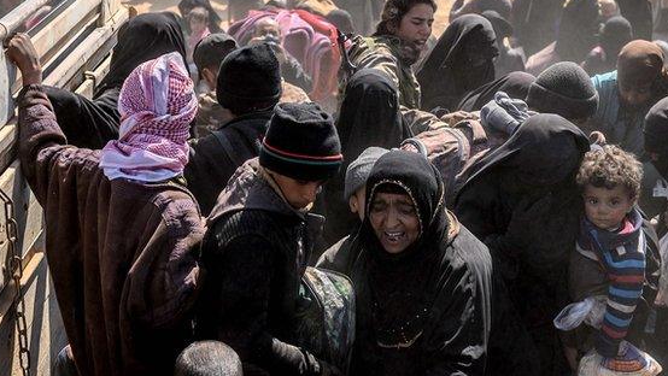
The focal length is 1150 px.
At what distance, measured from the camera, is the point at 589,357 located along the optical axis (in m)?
3.76

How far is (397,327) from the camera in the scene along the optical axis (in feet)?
10.6

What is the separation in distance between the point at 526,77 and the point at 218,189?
1657 millimetres

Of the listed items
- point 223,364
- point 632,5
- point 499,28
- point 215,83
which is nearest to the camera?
point 223,364

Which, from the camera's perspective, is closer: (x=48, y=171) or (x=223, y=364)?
(x=223, y=364)

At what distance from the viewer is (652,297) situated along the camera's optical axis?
4.02 meters

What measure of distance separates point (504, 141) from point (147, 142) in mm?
1594

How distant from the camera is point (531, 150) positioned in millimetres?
3790

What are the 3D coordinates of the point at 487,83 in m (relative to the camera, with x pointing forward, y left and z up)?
(5.40, -0.73, 0.49)

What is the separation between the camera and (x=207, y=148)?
385 centimetres

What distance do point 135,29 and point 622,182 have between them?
2.05 m

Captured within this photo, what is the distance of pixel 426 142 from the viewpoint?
4209 millimetres

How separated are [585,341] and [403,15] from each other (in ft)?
5.85

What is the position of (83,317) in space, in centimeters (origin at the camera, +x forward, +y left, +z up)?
(340, 73, -38)

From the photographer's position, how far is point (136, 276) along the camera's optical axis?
3058mm

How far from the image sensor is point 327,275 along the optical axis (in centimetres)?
330

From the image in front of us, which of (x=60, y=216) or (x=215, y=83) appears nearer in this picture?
(x=60, y=216)

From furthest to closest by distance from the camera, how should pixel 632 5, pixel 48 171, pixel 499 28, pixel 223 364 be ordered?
pixel 632 5
pixel 499 28
pixel 48 171
pixel 223 364

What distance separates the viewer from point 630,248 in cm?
372

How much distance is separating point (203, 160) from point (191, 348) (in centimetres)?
112

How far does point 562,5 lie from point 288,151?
7954 millimetres

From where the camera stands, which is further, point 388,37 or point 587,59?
point 587,59

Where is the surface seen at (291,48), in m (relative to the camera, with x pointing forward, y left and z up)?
(6.72, 0.25, 0.81)
